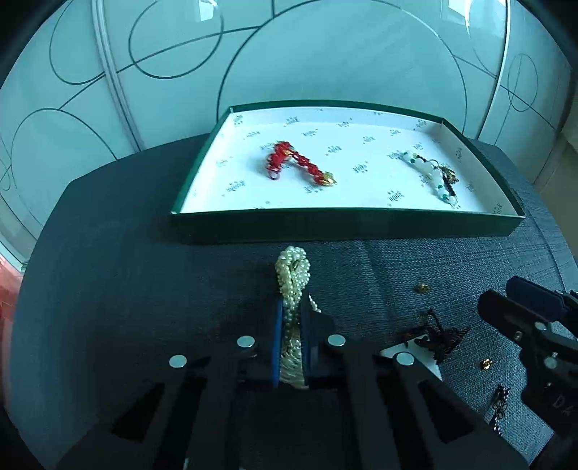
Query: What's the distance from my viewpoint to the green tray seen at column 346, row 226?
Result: approx. 15cm
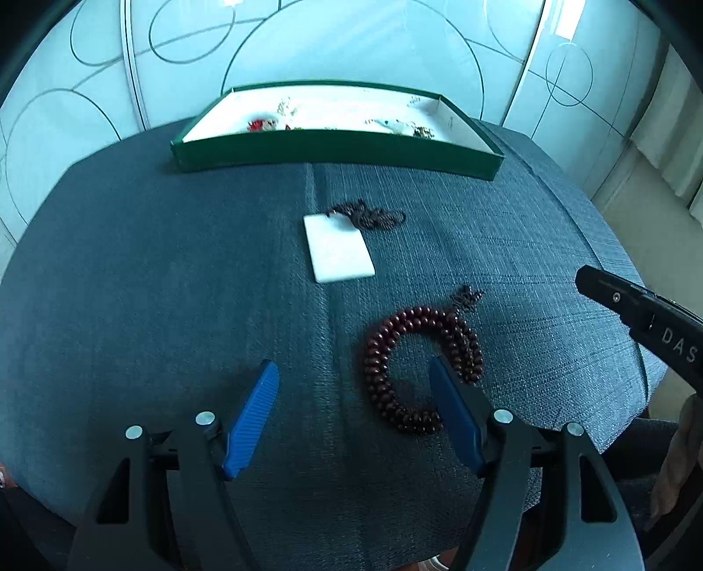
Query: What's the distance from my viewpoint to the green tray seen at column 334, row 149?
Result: approx. 21cm
